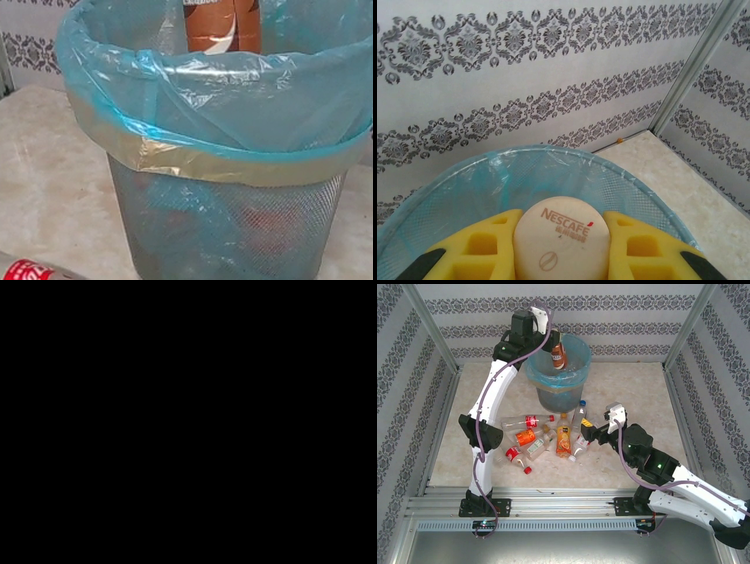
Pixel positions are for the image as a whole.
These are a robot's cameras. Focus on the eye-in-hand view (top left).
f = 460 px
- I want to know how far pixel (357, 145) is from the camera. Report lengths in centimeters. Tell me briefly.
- About 33.8 cm from the camera.
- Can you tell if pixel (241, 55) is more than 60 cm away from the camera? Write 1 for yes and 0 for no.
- 0
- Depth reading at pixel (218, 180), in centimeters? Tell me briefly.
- That's 32.0 cm.
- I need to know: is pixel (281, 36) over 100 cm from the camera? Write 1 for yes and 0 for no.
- 0
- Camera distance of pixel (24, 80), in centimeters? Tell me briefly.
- Roughly 93.2 cm.
